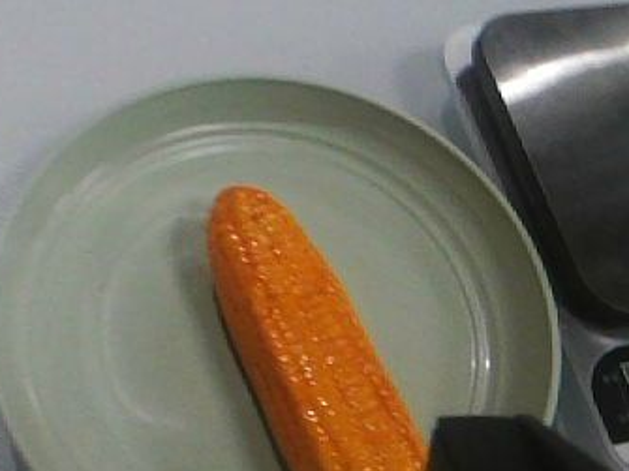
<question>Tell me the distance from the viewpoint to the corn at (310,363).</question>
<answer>about 28.9 cm</answer>
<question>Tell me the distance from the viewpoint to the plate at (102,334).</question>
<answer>about 31.5 cm</answer>
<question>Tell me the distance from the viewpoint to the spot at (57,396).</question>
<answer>about 29.7 cm</answer>
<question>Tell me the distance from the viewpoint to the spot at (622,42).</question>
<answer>about 39.8 cm</answer>
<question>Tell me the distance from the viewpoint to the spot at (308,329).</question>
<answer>about 29.4 cm</answer>
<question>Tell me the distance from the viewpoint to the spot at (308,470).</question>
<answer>about 27.9 cm</answer>
